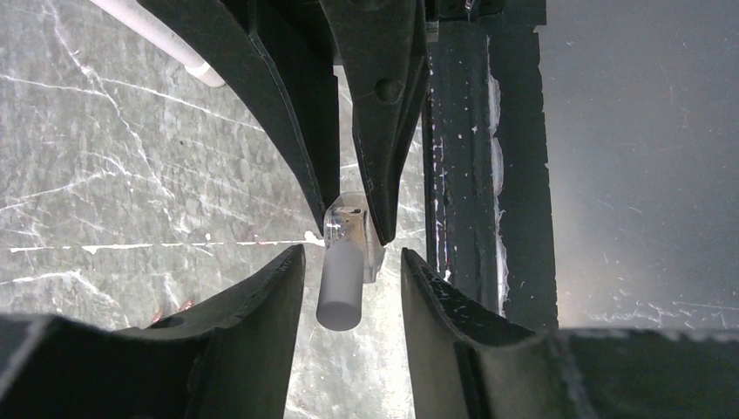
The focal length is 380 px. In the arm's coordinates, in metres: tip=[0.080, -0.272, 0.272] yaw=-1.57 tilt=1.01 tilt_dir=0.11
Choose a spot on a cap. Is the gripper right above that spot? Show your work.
Cap: pixel (340, 288)
Spot straight below the gripper: (353, 256)
Error right in the picture ≈ 0.001 m
Error up in the picture ≈ -0.010 m
Picture right, in the arm's axes = (cos(yaw), sin(yaw)) = (cos(-1.57), sin(-1.57)) = (0.001, -1.000)
Picture up, in the arm's axes = (-sin(yaw), cos(yaw)) = (1.000, 0.001)
Move = error right × picture right + error up × picture up = 0.001 × (0.001, -1.000) + (-0.010) × (1.000, 0.001) = (-0.010, -0.001) m
Goal = tip + move = (0.080, -0.272) + (-0.010, -0.001) = (0.070, -0.273) m
Distance to move = √((-0.010)² + (-0.001)²) = 0.010 m
Lined up (within 0.02 m)? 0.010 < 0.02, so yes
